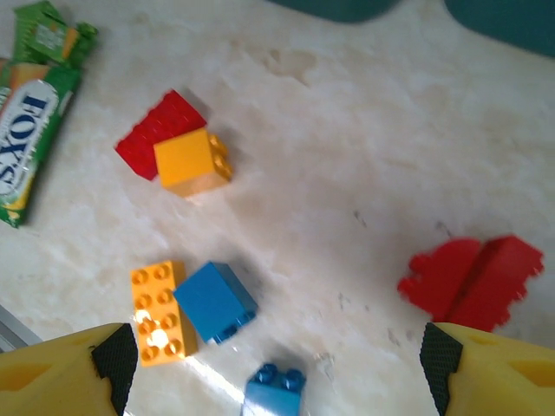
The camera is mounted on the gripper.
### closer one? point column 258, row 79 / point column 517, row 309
point column 517, row 309

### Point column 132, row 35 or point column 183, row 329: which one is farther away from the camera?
point column 132, row 35

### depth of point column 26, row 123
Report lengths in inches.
10.6 inches

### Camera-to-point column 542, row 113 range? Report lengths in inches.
8.6 inches

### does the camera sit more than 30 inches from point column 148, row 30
no

